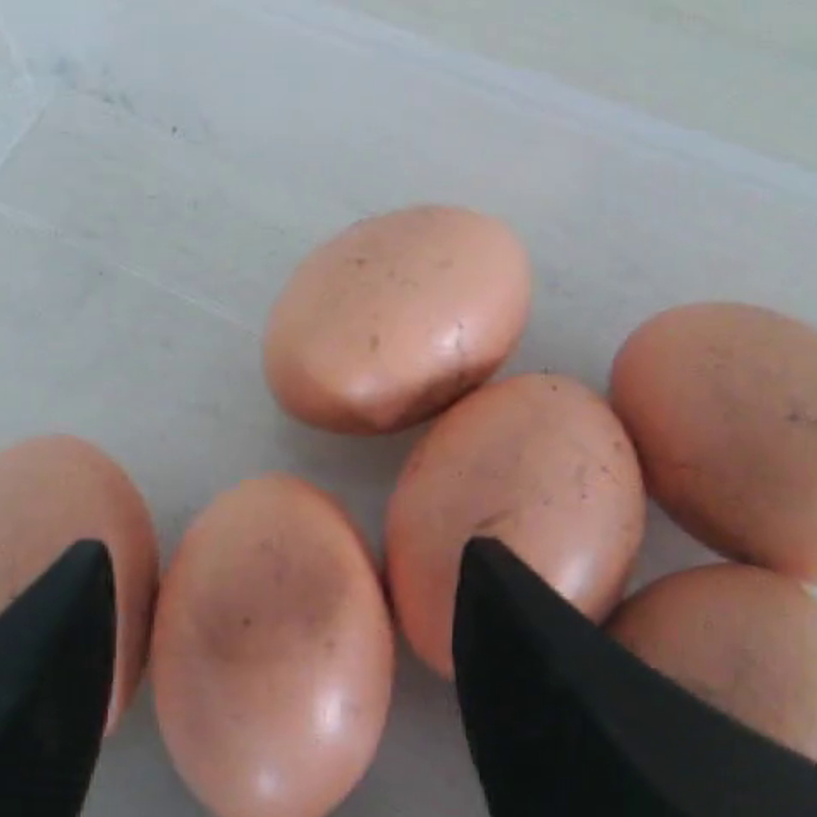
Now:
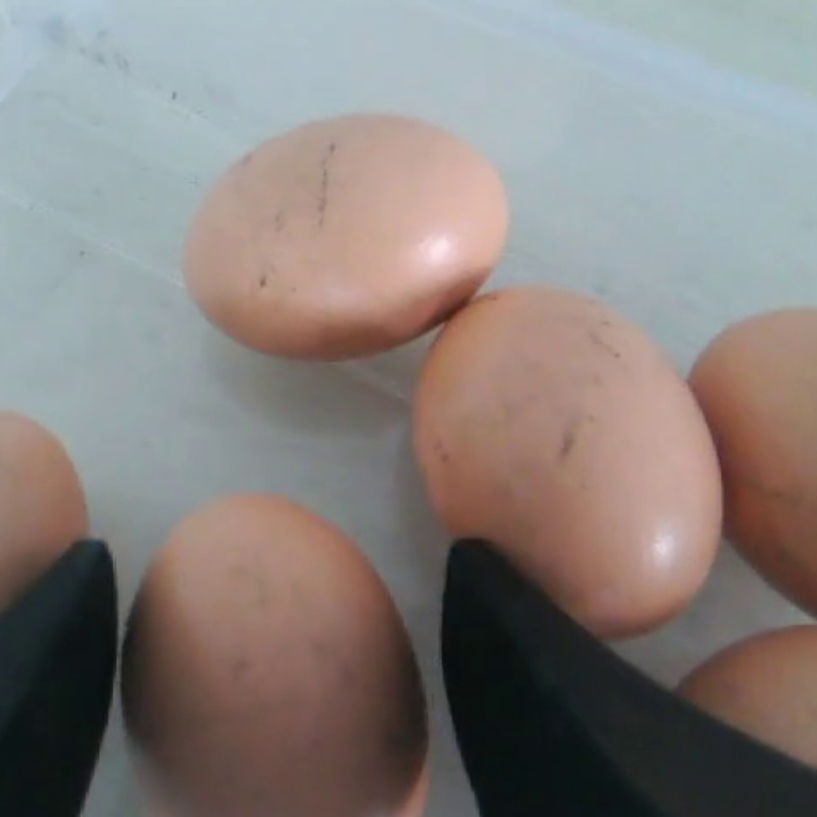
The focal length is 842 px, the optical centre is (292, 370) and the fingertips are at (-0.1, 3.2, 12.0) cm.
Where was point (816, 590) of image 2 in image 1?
[722, 537]
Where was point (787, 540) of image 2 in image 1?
[695, 500]
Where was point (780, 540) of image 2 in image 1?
[690, 501]
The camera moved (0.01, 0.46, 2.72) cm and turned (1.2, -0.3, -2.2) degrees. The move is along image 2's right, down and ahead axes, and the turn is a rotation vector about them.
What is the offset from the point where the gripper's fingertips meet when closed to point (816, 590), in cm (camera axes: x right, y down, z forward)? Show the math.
Same point in image 1: (722, 537)
Lens distortion: small
Without the rotation = (722, 537) rotated by (-1.2, 0.3, 2.2) degrees = (722, 573)
Disparity in x = 722 - 816 = -94 px
Pixels from centre = 722 - 292 = 430 px
Depth = (focal length × move right - pixels from centre × move ahead) / disparity = (842 × 0.01 - 430 × 2.72) / (-94) = (8.42 - 1169.6) / (-94) = -1161.18 / (-94) = 12.4 cm
Right of the camera = (x - centre x) × depth / focal length = (816 - 292) × 12.4 / 842 = 7.7 cm
Down from the camera = (y - centre y) × depth / focal length = (590 - 370) × 12.4 / 842 = 3.2 cm
From the fingertips = (right, down, depth) - fingertips = (7.7, 3.2, 12.4) - (-0.1, 3.2, 12.0) = (7.8, 0.0, 0.4) cm
Would closing now pinch that exact spot? no
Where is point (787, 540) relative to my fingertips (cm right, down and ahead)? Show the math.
Same point in image 1: (695, 500)
Lens distortion: small
Without the rotation = (695, 500) rotated by (-1.2, 0.3, 2.2) degrees = (696, 534)
Disparity in x = 696 - 787 = -91 px
Pixels from centre = 696 - 292 = 404 px
Depth = (focal length × move right - pixels from centre × move ahead) / disparity = (842 × 0.01 - 404 × 2.72) / (-91) = (8.42 - 1098.88) / (-91) = -1090.46 / (-91) = 12.0 cm
Right of the camera = (x - centre x) × depth / focal length = (787 - 292) × 12.0 / 842 = 7.1 cm
Down from the camera = (y - centre y) × depth / focal length = (540 - 370) × 12.0 / 842 = 2.4 cm
From the fingertips = (right, down, depth) - fingertips = (7.1, 2.4, 12.0) - (-0.1, 3.2, 12.0) = (7.2, -0.8, 0.0) cm
Would closing now pinch that exact spot? no
